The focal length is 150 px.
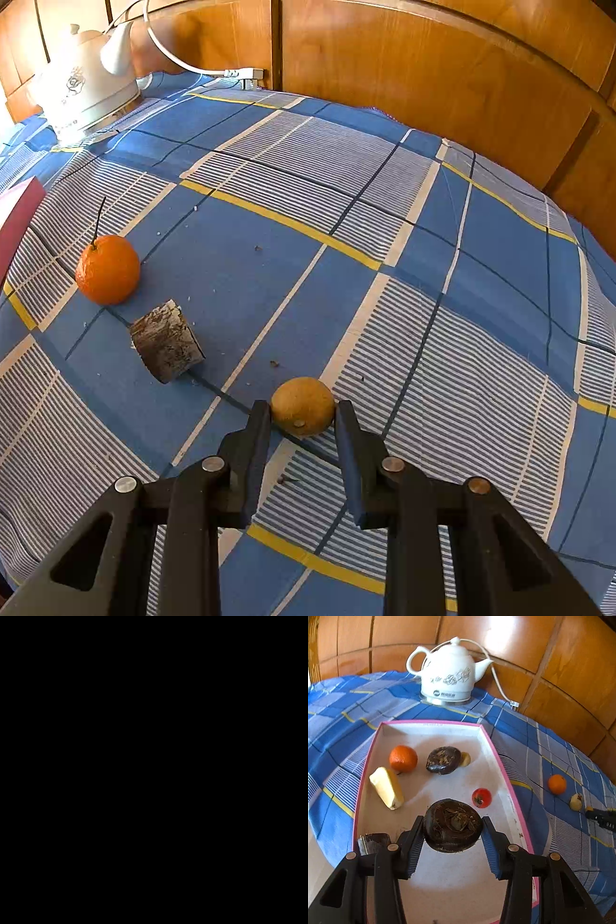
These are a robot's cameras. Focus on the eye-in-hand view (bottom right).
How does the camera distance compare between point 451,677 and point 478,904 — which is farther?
point 451,677

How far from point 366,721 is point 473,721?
0.237m

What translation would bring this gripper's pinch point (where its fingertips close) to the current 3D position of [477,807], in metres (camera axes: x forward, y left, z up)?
(0.060, -0.029, -0.005)

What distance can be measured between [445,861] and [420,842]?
0.223 feet

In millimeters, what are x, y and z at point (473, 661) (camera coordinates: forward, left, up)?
(316, -37, 296)

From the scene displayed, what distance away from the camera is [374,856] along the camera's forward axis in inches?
2.44

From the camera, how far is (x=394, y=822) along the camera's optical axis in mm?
148

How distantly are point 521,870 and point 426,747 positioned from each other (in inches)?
8.75

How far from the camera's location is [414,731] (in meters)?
0.249

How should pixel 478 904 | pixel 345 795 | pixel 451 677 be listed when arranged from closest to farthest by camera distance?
pixel 478 904 < pixel 345 795 < pixel 451 677

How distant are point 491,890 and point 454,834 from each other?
0.339 feet

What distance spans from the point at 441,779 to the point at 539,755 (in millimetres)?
259

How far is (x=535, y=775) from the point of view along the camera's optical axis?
272 millimetres

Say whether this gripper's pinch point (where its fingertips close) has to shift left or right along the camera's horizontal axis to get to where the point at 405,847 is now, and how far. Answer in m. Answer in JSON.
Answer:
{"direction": "left", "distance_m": 0.023}

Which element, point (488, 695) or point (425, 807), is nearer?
point (425, 807)

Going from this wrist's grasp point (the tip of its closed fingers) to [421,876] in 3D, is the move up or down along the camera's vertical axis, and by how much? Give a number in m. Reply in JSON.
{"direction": "down", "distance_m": 0.066}

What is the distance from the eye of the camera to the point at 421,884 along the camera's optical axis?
11.2 centimetres

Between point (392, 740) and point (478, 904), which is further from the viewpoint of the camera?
point (392, 740)

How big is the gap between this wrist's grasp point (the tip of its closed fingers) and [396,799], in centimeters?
6.4

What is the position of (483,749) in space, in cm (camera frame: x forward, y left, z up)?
(25.7, -3.9, 3.6)

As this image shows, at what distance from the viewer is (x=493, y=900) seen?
0.112 m

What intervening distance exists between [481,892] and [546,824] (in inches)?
5.07

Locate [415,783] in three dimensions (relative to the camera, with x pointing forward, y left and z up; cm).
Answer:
(18.9, 6.3, -1.8)

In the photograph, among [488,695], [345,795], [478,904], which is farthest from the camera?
[488,695]

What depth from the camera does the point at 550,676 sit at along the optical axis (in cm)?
35.7

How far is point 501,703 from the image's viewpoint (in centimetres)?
48.1

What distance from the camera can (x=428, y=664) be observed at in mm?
303
